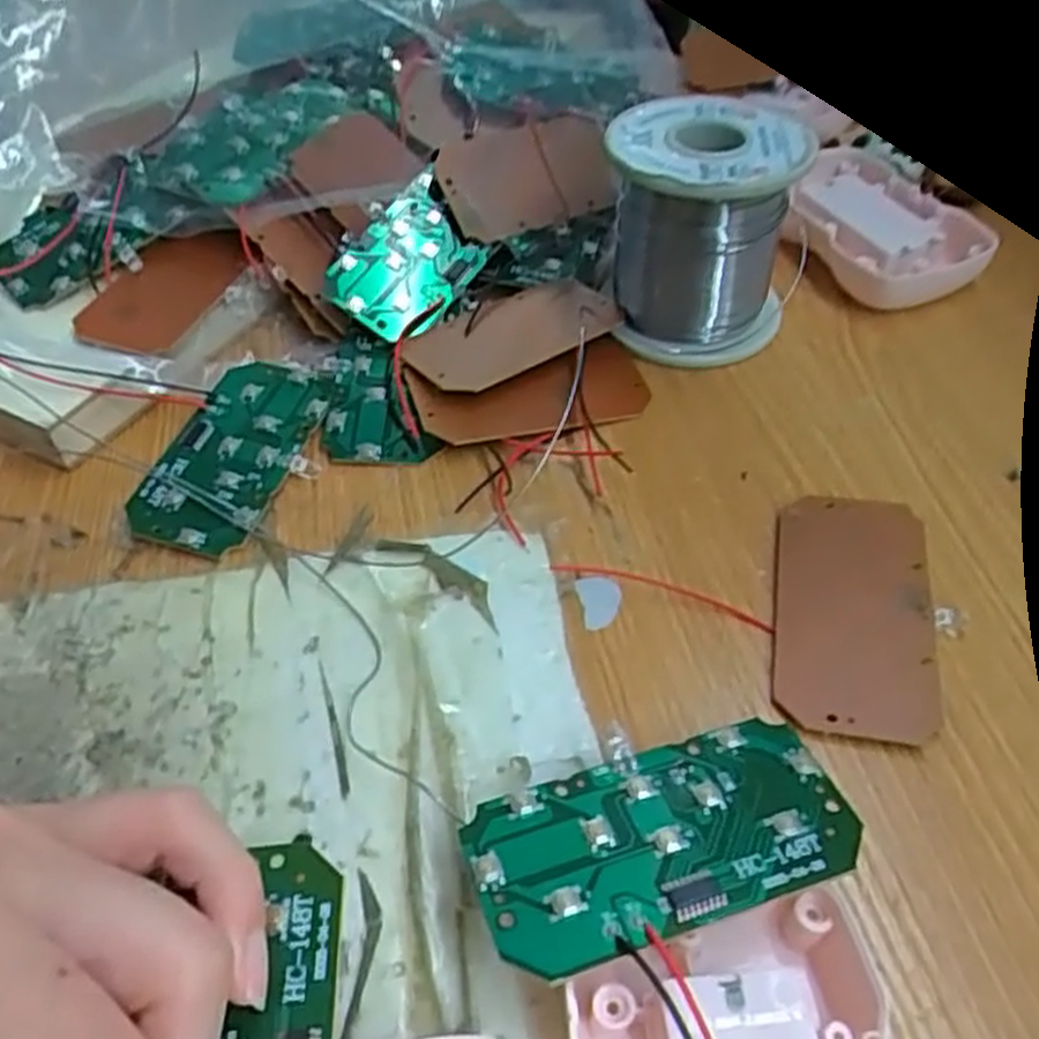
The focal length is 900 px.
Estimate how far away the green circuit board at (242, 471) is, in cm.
27.2
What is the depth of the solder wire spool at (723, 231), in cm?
29.8
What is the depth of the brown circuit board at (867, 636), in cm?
23.0
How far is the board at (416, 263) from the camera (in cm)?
30.8
